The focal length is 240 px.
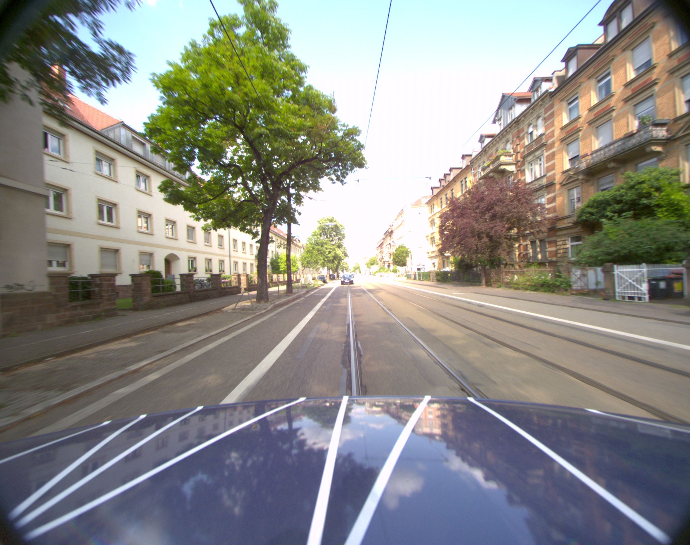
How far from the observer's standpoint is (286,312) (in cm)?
1140

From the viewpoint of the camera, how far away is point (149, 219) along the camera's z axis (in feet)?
60.7

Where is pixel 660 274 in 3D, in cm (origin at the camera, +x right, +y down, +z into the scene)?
(1326, -3, 1022)

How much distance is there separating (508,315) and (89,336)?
13067 millimetres

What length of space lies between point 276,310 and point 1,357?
783 cm

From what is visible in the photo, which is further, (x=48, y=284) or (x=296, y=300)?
(x=296, y=300)

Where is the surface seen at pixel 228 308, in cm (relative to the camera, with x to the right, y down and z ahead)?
(-581, 166, 1199)

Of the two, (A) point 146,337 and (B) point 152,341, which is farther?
(A) point 146,337

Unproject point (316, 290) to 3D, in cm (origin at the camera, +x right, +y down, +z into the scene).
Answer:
(-314, 158, 2506)

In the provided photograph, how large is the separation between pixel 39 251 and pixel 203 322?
4804 millimetres

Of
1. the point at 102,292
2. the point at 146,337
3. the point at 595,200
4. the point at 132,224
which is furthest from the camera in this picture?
the point at 132,224

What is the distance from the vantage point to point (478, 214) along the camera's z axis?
63.1 ft

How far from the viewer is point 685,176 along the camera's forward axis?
12.2 m

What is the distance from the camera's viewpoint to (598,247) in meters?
12.9

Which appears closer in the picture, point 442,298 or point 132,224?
point 442,298

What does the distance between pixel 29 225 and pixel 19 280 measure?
158 centimetres

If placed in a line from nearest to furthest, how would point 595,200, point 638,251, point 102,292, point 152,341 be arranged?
point 152,341 → point 102,292 → point 638,251 → point 595,200

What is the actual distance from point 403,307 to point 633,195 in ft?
45.0

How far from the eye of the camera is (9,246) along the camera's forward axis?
6.43 meters

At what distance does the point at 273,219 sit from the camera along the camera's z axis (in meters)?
14.8

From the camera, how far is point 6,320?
6297 millimetres

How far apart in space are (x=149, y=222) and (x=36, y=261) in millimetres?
13543

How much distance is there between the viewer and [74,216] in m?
13.3
